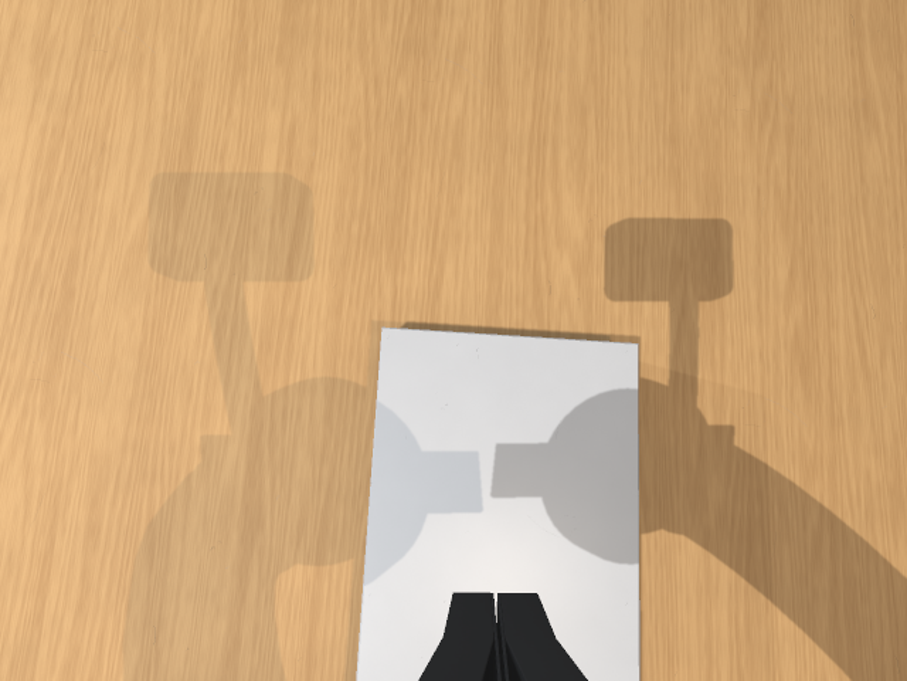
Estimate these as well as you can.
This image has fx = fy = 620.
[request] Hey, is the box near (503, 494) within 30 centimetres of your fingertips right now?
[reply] yep
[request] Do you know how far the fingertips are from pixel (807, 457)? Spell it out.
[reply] thirty centimetres
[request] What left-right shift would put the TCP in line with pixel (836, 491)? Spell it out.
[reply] right: twenty-two centimetres
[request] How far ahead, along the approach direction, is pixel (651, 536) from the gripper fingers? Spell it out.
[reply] nineteen centimetres
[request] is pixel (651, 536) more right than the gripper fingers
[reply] yep
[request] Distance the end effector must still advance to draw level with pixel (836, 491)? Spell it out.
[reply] twenty-one centimetres
